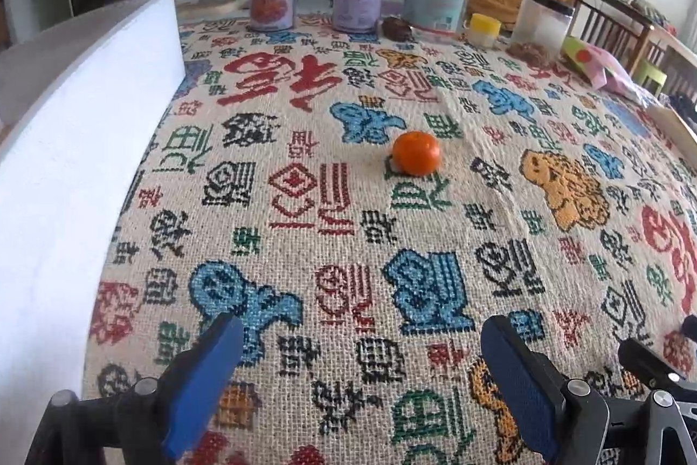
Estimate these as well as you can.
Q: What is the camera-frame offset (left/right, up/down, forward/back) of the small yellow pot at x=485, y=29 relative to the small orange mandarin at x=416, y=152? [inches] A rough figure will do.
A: right 6, up 9, forward 7
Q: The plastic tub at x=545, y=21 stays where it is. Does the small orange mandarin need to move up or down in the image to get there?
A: up
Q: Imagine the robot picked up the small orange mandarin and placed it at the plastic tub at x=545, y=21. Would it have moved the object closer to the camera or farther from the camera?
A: farther
